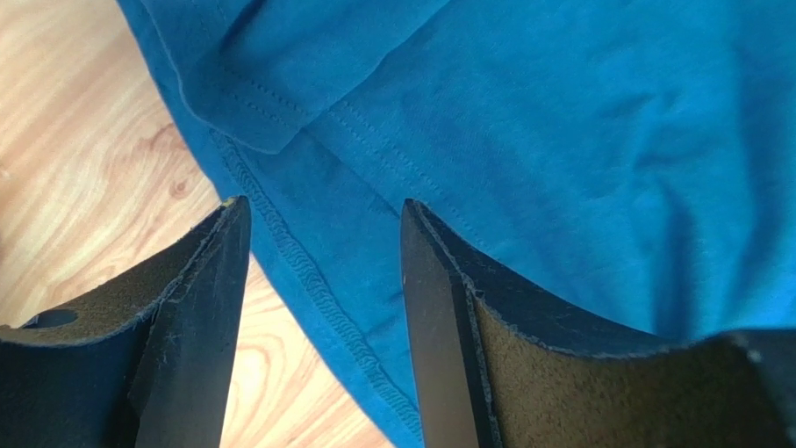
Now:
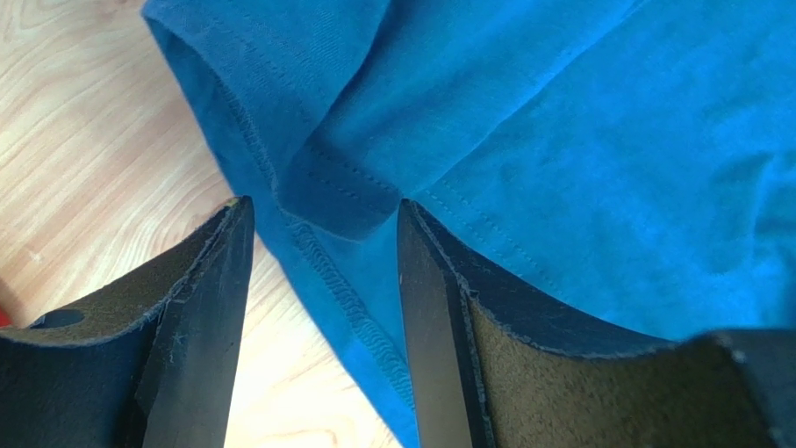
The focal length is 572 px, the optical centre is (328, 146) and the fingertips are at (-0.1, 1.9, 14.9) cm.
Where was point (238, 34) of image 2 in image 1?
out of view
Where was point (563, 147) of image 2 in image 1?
[453, 76]
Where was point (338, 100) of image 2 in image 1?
[239, 21]
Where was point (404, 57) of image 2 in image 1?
out of view
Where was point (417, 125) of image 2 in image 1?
[314, 48]
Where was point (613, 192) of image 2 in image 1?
[499, 119]
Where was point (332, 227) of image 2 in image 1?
[242, 136]
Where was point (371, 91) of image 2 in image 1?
[269, 15]
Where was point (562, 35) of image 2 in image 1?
out of view
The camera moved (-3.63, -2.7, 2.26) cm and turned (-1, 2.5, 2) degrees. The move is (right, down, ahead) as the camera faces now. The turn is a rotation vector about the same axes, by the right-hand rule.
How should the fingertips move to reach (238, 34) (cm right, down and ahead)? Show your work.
Same point in image 1: out of view, so can't triangulate
Depth by eye ≈ 14.9 cm
Right of the camera = (x - centre x) · depth / focal length = (238 - 328) · 14.9 / 572 = -2.3 cm
Down from the camera = (y - centre y) · depth / focal length = (34 - 146) · 14.9 / 572 = -2.9 cm
From the fingertips = (right, down, depth) - fingertips = (-2.3, -2.9, 14.9) - (-0.1, 1.9, 14.9) = (-2.2, -4.8, 0.0) cm
Between the fingers? no
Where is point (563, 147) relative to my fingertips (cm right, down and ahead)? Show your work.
Same point in image 1: (453, 76)
Lens distortion: small
With the camera's turn undone = (453, 76) rotated by (1, -2.5, -2) degrees = (425, 63)
Parallax in x = 425 - 563 = -138 px
Pixels from centre = 425 - 328 = 97 px
Depth = (focal length · move right - pixels from centre · move ahead) / parallax = (572 · (-3.63) - 97 · 2.26) / (-138) = (-2076.36 - 219.22) / (-138) = -2295.58 / (-138) = 16.6 cm
Right of the camera = (x - centre x) · depth / focal length = (563 - 328) · 16.6 / 572 = 6.8 cm
Down from the camera = (y - centre y) · depth / focal length = (147 - 146) · 16.6 / 572 = 0.0 cm
From the fingertips = (right, down, depth) - fingertips = (6.8, 0.0, 16.6) - (-0.1, 1.9, 14.9) = (6.9, -1.9, 1.7) cm
Between the fingers? no
